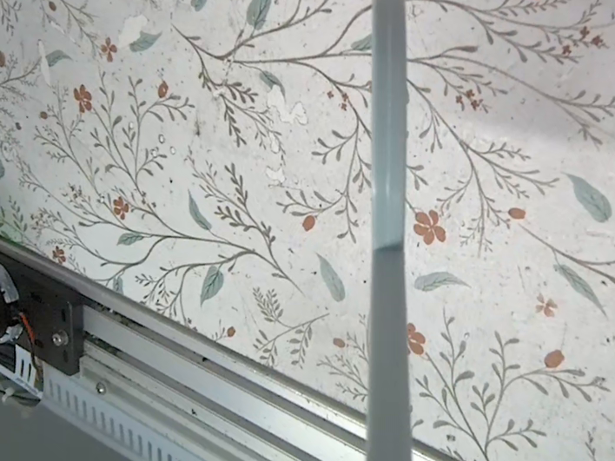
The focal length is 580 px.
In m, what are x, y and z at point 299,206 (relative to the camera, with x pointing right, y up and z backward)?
(-0.002, 0.014, -0.350)

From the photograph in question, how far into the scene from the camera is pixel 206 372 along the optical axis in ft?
1.423

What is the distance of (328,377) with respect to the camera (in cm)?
36.7

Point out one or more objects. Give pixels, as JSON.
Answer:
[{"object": "small brush", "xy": [389, 234]}]

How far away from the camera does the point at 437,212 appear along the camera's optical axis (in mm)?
296

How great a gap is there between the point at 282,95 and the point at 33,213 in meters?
0.278

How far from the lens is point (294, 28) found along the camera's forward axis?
1.060ft

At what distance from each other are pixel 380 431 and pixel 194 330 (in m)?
0.350

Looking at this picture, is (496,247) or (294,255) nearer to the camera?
(496,247)

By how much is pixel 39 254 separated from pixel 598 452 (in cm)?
44.8

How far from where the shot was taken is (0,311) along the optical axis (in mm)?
527

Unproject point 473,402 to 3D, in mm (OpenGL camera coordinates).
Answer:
(92, -86, -309)

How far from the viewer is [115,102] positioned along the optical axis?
425 mm

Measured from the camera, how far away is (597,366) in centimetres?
26.4

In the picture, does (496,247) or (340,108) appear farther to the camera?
(340,108)

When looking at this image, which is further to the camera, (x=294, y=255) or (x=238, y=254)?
(x=238, y=254)

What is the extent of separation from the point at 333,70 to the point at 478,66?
0.082m

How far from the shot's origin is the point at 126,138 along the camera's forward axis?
1.399 ft
